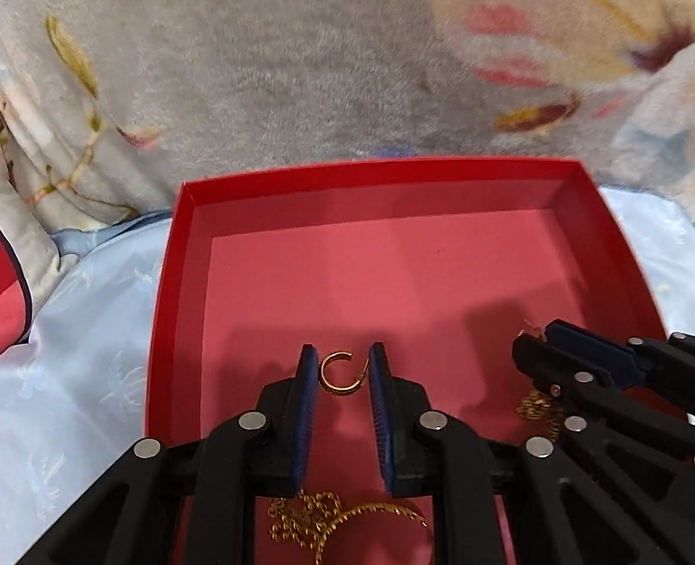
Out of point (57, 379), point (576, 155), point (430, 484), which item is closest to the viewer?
point (430, 484)

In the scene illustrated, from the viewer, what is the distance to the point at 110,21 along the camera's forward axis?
4.73 inches

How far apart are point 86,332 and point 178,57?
17.6 centimetres

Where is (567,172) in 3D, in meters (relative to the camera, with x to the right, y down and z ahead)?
(0.142, -0.069, 0.186)

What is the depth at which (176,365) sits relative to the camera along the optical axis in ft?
0.464

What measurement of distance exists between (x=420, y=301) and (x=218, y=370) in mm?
113

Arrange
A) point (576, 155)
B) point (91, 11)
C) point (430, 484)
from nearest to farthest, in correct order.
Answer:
point (430, 484) → point (91, 11) → point (576, 155)

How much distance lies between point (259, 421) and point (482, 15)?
18.9 cm

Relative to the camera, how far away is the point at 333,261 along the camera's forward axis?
0.198 meters

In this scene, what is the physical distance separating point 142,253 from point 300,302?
0.130m

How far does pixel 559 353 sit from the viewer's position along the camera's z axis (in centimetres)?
12.0

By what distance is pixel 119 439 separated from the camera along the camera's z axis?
148mm

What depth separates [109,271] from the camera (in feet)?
0.697

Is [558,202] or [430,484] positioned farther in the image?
[558,202]

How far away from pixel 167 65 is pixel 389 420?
8.13 inches

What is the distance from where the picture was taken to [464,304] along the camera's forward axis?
18.6 cm

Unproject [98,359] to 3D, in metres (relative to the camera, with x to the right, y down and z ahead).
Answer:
(-0.148, 0.048, 0.167)

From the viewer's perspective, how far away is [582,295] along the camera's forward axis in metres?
0.186

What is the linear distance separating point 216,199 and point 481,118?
0.529ft

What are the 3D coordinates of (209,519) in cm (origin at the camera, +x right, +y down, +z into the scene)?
(-2.3, 4.1, 4.7)

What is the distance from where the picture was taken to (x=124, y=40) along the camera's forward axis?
0.436ft

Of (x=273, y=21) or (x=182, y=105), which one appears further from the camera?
(x=182, y=105)
